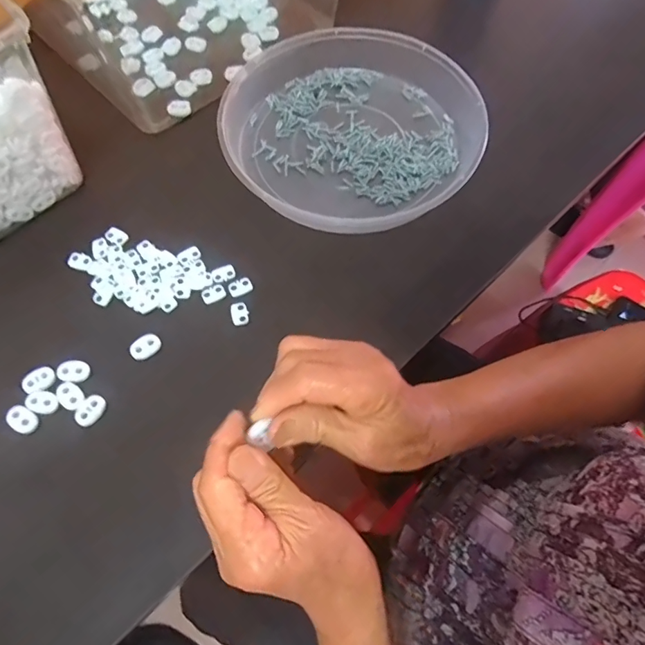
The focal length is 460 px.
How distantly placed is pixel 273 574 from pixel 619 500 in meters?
0.19

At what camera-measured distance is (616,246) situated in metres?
1.21

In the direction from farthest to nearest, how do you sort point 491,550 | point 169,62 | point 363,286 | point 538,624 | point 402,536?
1. point 363,286
2. point 169,62
3. point 402,536
4. point 491,550
5. point 538,624

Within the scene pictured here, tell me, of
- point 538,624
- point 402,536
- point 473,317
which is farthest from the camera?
point 473,317

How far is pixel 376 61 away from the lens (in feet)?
1.55

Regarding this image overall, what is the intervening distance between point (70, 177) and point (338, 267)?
306mm

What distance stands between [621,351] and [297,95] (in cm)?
37.5

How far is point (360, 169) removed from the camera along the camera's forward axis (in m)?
0.43

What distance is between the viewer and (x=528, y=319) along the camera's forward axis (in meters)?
0.67

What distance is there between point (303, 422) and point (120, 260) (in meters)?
0.23

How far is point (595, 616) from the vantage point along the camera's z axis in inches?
8.96

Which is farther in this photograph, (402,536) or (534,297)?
(534,297)

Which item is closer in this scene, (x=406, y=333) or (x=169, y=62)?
(x=169, y=62)

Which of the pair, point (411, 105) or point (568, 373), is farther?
point (411, 105)

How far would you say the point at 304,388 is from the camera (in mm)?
242

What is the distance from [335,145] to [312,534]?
0.35 metres

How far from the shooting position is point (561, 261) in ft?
3.90

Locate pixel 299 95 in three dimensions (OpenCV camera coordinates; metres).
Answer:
(-0.024, -0.232, 0.469)

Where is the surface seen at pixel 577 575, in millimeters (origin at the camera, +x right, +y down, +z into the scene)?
(135, 134, 243)

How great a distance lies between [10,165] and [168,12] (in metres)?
0.30

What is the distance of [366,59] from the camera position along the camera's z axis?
1.558 ft

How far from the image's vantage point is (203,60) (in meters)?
0.49

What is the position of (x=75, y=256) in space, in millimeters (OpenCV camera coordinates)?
(-208, -55, 384)
